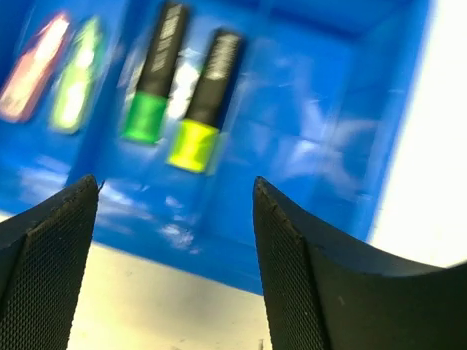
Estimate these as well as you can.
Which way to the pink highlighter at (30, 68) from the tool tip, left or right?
left

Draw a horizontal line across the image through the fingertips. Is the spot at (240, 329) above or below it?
Below.

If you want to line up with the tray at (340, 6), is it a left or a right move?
right

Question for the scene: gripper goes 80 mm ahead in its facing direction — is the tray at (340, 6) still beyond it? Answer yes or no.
Yes.

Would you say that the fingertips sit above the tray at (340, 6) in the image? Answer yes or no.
No.

